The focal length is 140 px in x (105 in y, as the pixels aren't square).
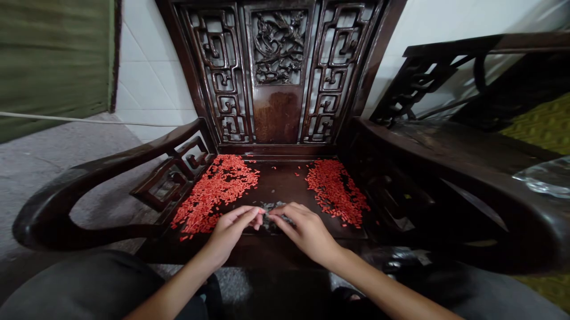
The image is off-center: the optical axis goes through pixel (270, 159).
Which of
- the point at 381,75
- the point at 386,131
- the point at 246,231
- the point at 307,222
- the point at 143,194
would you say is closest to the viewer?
the point at 307,222

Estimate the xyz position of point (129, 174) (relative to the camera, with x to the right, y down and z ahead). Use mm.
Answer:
(-737, 102, 728)

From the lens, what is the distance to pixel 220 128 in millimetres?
561

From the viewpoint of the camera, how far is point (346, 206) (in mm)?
409

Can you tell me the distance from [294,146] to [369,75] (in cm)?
37.8

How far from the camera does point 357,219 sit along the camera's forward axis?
0.375m

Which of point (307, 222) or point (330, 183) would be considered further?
point (330, 183)

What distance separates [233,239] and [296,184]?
0.999 ft

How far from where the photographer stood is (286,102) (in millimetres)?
479

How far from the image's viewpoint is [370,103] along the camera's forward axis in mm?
541

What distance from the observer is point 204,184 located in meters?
0.487

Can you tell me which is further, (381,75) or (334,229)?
(381,75)

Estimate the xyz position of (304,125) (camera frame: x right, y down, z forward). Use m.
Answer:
(0.136, -0.175, 0.533)

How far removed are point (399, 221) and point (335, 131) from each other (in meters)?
0.416

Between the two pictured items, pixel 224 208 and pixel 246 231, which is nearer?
pixel 246 231

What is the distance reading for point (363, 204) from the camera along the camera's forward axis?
41.1cm

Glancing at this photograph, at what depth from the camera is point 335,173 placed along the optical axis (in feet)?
1.737

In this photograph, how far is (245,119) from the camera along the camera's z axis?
0.534 m

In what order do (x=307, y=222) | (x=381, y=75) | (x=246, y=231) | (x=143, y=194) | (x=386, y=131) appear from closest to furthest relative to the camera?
(x=307, y=222) < (x=143, y=194) < (x=246, y=231) < (x=386, y=131) < (x=381, y=75)

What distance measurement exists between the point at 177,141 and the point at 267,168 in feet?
1.094

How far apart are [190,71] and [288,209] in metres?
0.597

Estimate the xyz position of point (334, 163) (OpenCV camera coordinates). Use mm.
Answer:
(275, 20, 585)

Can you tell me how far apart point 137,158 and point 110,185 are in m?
0.588
